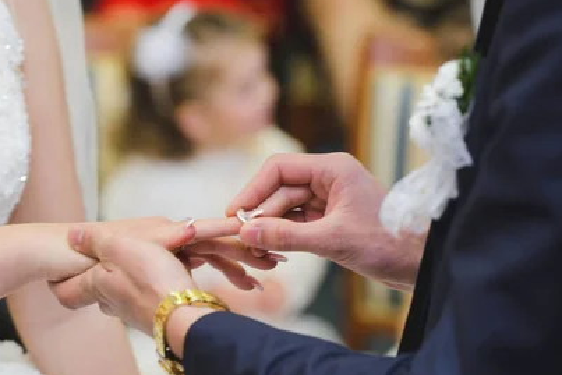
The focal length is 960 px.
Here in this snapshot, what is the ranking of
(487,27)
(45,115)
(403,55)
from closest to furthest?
(487,27) < (45,115) < (403,55)

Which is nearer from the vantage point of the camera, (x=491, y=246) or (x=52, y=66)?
(x=491, y=246)

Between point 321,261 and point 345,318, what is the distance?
189 mm

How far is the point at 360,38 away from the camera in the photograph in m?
2.97

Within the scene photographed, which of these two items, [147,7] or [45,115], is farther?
[147,7]

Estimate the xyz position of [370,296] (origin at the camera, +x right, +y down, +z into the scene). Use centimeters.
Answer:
(26, 31, 277)

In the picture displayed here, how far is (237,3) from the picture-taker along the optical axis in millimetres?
3023

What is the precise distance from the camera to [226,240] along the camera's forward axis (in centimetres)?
125

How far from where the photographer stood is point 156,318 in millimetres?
984

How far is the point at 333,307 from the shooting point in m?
3.01

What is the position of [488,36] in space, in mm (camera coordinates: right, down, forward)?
(200, -145, 942)

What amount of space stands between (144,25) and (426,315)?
2.18m

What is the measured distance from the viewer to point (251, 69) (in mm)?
2943

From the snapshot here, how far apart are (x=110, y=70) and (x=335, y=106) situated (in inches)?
28.1

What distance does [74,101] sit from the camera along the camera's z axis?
1567mm

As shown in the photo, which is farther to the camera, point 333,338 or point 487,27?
point 333,338

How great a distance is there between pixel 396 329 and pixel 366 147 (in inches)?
20.8

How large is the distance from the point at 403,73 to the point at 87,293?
167 cm

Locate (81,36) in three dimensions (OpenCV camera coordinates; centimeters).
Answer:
(-33, -25, 156)

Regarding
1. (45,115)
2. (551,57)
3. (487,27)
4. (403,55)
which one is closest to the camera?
(551,57)

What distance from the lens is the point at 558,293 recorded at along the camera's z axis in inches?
29.3

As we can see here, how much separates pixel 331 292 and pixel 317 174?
1773mm

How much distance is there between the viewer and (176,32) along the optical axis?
288cm
